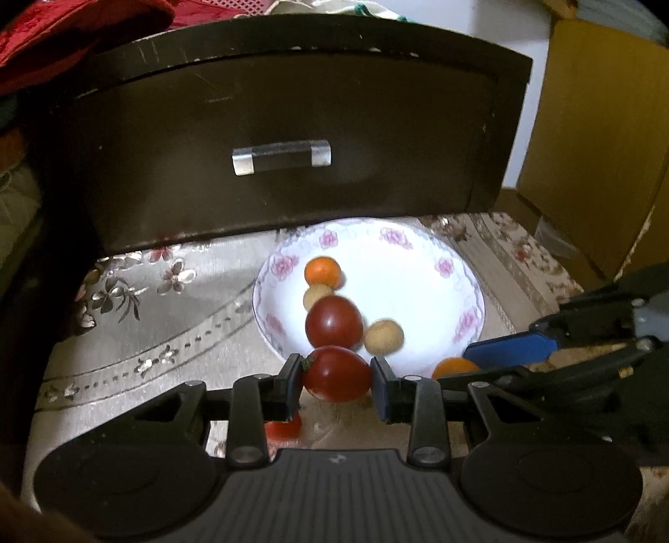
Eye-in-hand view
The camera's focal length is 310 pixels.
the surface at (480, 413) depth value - 7 cm
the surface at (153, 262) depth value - 29 cm
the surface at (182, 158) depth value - 25 cm
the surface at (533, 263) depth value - 30 cm
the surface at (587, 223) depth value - 58 cm
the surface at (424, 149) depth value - 29 cm
